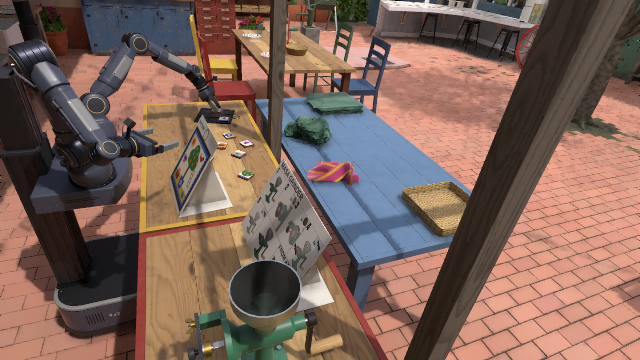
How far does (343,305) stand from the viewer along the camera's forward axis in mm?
1039

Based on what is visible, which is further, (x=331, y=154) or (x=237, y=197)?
(x=331, y=154)

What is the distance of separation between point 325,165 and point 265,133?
36.29 inches

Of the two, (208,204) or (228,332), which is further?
(208,204)

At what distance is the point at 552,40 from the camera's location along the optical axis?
1.427ft

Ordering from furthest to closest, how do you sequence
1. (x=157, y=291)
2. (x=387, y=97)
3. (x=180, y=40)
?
(x=180, y=40), (x=387, y=97), (x=157, y=291)

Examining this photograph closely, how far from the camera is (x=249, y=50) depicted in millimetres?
3711

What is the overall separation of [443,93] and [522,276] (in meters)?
3.923

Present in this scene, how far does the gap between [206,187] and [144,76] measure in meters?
4.395

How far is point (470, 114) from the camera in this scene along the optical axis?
16.236ft

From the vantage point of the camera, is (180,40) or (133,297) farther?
(180,40)

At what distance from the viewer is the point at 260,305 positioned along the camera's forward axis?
0.748 metres

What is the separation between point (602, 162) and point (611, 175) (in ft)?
1.047

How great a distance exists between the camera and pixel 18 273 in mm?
1988

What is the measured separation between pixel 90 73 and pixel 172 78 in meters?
1.077

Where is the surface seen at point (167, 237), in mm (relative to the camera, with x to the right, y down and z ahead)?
(-525, 198, 1203)

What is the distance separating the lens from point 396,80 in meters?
6.005

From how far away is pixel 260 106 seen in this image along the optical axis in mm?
2273

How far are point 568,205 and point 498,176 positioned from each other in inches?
130.35

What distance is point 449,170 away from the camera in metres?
3.506

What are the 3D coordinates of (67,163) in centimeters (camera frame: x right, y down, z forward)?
(-88.5, -5.8, 122.4)

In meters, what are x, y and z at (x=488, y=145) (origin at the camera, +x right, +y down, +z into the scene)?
(1.987, -0.407, 4.118)

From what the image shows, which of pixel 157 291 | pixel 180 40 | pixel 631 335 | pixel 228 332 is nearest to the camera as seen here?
pixel 228 332
